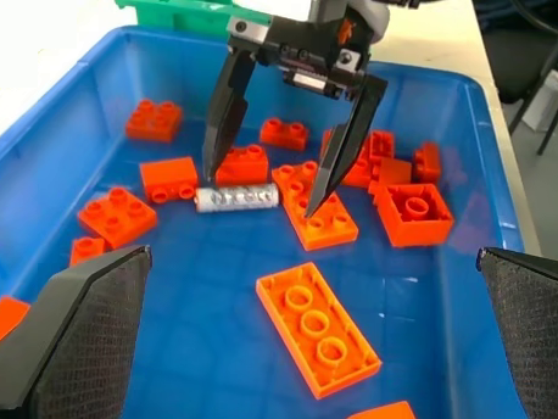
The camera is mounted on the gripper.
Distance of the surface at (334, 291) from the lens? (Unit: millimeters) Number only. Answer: 233
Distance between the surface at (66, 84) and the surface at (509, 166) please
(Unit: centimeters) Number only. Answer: 28.1
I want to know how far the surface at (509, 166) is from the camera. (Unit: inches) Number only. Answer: 12.9
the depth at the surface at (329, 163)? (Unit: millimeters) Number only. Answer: 243
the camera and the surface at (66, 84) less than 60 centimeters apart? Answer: yes
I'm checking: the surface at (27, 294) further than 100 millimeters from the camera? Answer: yes
